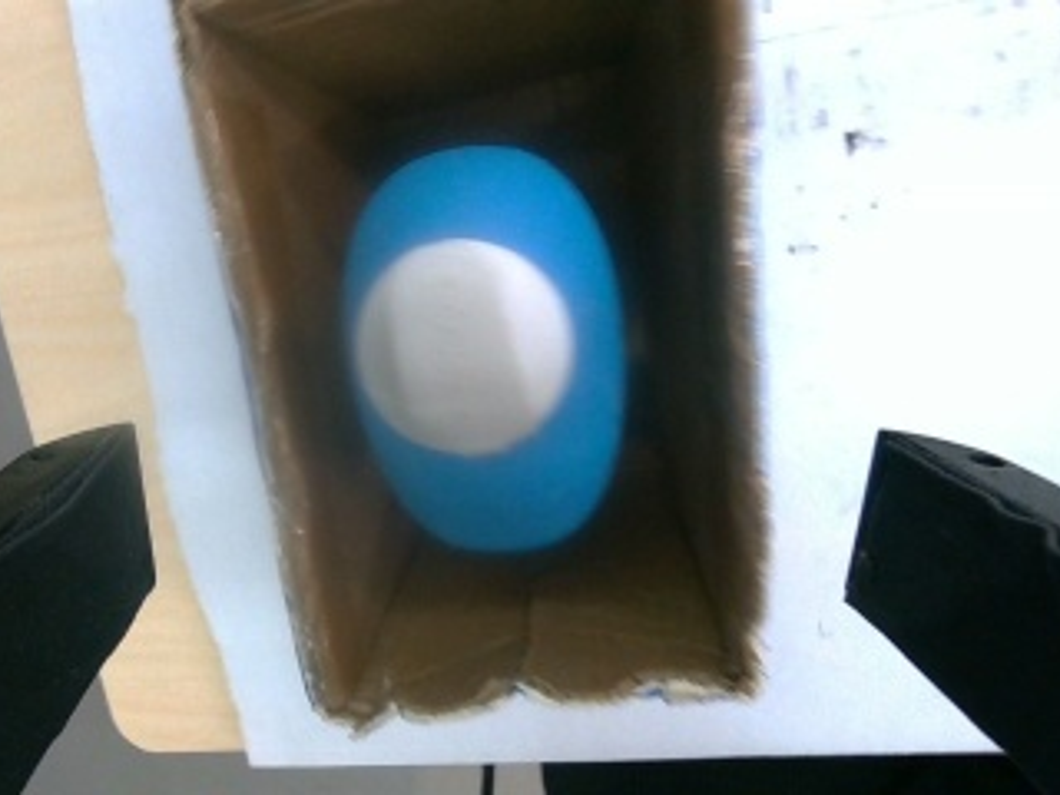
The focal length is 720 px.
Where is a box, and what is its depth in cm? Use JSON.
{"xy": [339, 87], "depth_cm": 20.8}
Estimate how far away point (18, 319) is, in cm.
35.9
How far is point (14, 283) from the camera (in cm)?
35.5
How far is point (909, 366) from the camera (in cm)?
27.4
